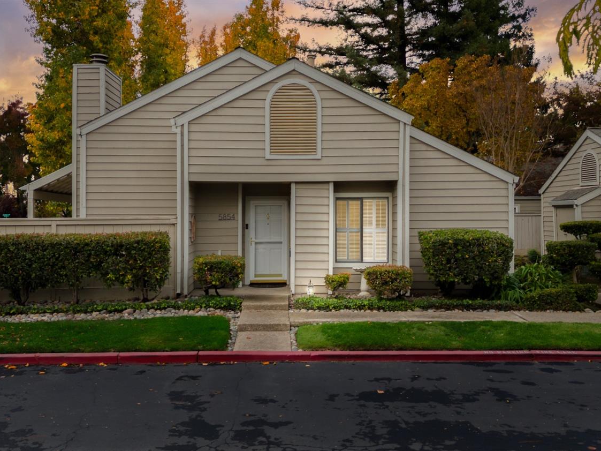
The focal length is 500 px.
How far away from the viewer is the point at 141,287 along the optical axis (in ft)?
34.8

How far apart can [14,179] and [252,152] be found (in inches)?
1088

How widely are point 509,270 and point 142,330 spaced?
848 centimetres

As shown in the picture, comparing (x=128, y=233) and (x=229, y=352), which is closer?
(x=229, y=352)

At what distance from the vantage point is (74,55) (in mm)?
21921

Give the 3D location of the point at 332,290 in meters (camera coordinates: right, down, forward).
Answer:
(0.70, 1.46, 11.38)

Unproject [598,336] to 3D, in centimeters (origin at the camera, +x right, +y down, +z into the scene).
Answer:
(489, 182, 856)

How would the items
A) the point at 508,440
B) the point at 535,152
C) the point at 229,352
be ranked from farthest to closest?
the point at 535,152 → the point at 229,352 → the point at 508,440

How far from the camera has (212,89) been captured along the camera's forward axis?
13.5 metres

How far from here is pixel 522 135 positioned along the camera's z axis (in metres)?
23.4

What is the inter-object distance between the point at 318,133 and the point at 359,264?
10.7ft

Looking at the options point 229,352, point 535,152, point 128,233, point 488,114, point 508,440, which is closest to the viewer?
point 508,440

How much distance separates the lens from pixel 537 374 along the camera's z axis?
23.2 ft

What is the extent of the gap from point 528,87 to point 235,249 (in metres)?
16.5

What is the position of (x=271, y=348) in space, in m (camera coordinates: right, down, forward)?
(-0.46, 1.91, 7.85)

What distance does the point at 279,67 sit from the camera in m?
11.4

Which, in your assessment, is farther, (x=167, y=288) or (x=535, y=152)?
(x=535, y=152)

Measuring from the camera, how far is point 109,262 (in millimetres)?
10046

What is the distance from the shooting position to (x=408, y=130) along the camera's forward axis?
1167cm

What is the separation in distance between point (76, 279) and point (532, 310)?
31.0 feet

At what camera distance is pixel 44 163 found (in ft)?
76.0

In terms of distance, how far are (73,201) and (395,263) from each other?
26.9 feet
